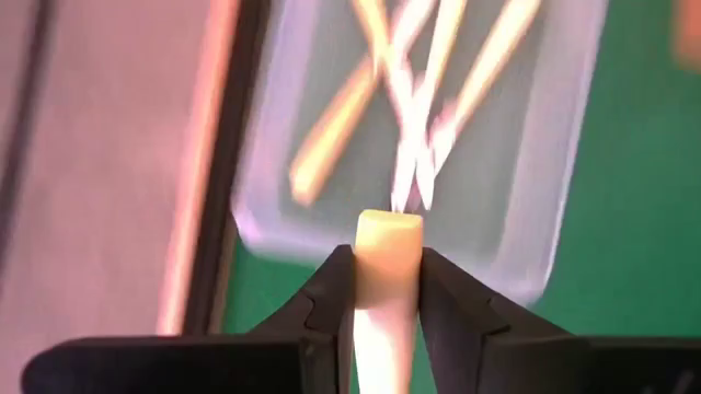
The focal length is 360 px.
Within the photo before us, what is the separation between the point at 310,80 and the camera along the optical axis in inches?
10.63

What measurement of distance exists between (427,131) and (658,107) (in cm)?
17.0

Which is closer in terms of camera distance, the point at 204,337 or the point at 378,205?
the point at 204,337

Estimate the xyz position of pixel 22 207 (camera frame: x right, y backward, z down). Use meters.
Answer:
(-1.127, -1.195, 0.023)

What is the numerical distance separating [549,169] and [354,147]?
0.480ft

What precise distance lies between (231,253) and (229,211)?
0.033 m

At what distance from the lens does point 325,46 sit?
27.1 cm

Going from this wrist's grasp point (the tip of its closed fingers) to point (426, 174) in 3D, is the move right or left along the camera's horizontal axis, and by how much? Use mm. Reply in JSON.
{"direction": "right", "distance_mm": 44}

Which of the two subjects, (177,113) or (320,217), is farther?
(177,113)

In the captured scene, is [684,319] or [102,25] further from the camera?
[102,25]

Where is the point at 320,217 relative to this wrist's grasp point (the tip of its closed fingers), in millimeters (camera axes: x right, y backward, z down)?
(-35, -161, -7)

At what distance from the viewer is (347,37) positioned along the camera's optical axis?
0.270 meters

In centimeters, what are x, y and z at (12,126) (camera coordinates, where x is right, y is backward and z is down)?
(-115.9, -119.4, -25.3)

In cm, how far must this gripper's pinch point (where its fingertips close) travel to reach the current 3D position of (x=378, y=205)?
16.0

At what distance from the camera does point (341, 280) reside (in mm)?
81

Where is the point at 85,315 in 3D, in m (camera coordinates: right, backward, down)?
(-0.902, -1.182, 0.388)

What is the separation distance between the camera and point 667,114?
257 millimetres

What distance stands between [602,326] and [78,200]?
56.79 inches

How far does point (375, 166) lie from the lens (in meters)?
0.270

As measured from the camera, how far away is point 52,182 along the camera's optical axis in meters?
1.186

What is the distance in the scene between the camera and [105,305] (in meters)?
1.175

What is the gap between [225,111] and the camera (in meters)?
0.271

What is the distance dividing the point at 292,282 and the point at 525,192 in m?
0.188

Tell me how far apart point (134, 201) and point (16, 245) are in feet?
1.483

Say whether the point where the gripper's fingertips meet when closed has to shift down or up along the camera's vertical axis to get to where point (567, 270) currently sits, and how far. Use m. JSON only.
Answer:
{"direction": "down", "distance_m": 0.033}

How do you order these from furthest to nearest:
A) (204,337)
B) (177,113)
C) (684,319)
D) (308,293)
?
(177,113)
(684,319)
(308,293)
(204,337)

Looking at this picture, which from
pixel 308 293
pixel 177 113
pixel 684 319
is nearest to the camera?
pixel 308 293
